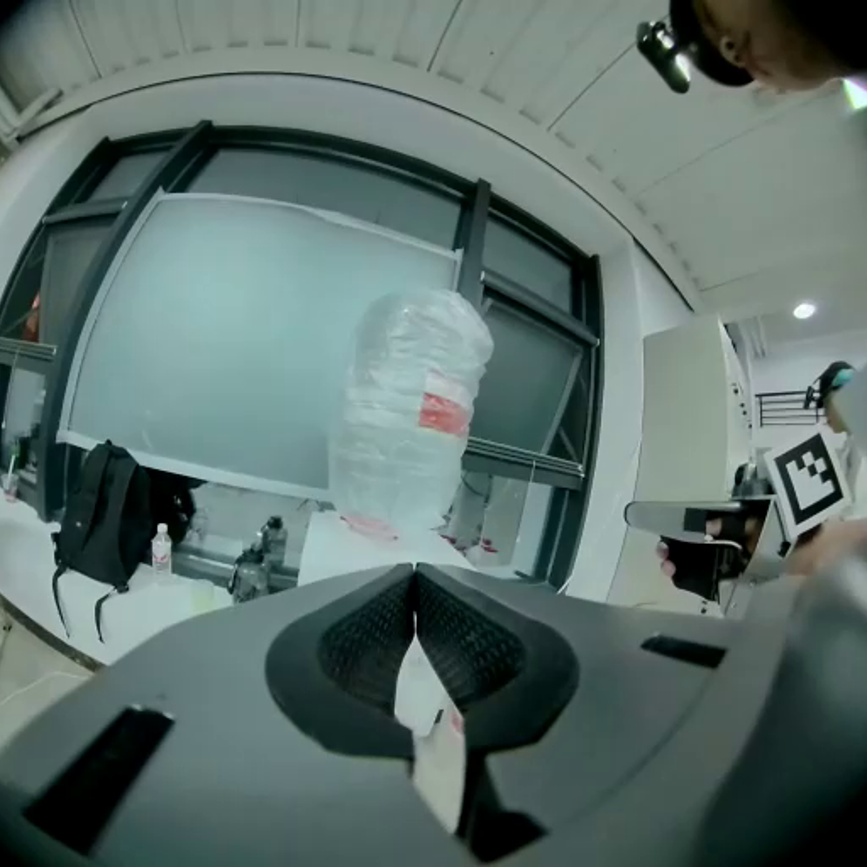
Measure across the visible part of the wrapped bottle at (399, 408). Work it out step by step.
Physical size ≈ 23.0 cm
Edge pixels: (343, 394), (469, 427)
Size in the image = √((469 - 343)² + (427 - 394)²) = 130 px
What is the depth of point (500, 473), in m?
1.080
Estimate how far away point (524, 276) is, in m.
1.286
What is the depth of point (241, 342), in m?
0.839
